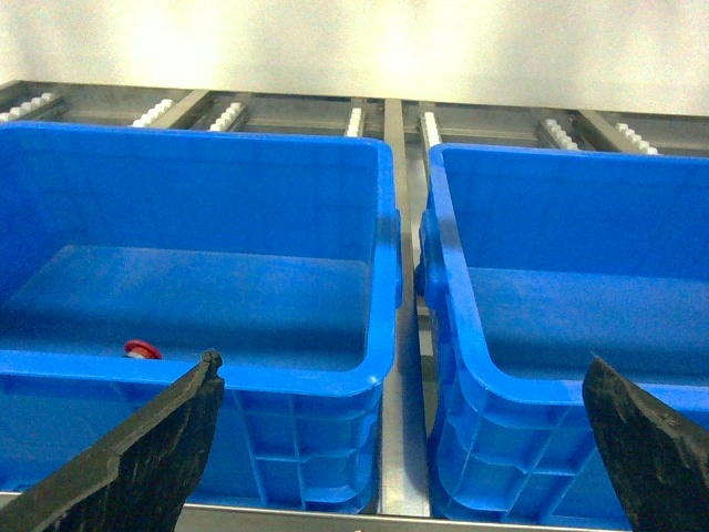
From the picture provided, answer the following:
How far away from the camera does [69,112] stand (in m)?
1.045

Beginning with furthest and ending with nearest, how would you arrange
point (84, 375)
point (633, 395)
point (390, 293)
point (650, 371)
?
point (650, 371), point (390, 293), point (84, 375), point (633, 395)

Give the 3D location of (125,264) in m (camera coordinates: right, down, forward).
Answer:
(-0.285, -0.021, 0.542)

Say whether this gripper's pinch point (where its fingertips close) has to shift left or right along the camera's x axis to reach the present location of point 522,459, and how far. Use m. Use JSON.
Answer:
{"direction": "right", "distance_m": 0.088}

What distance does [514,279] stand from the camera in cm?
54.6

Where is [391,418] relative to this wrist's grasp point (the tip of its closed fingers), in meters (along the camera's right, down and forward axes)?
(0.016, 0.091, 0.275)

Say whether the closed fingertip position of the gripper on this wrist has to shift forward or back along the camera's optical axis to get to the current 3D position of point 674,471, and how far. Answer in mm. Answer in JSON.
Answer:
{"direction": "back", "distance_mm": 26}

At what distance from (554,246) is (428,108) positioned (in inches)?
23.57

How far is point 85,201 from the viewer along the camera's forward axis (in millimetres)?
524

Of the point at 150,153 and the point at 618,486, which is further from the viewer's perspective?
the point at 150,153

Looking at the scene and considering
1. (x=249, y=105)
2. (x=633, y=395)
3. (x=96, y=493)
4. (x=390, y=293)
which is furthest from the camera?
(x=249, y=105)

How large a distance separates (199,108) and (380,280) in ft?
2.807

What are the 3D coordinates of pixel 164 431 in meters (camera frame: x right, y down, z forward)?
(-0.034, 0.025, 0.076)

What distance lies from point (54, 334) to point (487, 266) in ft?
1.600

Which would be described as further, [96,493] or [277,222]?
[277,222]

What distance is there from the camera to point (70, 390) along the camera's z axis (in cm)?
23.9

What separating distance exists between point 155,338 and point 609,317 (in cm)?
49.5

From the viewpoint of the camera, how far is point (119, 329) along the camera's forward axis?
1.544 ft

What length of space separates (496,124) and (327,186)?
26.87 inches

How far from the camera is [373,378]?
0.748ft

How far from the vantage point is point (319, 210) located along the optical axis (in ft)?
1.673

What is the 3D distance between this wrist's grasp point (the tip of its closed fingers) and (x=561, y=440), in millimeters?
194

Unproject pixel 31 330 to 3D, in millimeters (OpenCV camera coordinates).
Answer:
(-343, 50, 467)

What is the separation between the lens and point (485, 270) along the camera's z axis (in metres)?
0.556

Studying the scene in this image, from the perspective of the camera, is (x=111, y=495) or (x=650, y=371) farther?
(x=650, y=371)

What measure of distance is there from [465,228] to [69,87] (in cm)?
102.8

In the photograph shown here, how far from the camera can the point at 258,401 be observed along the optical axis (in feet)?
0.777
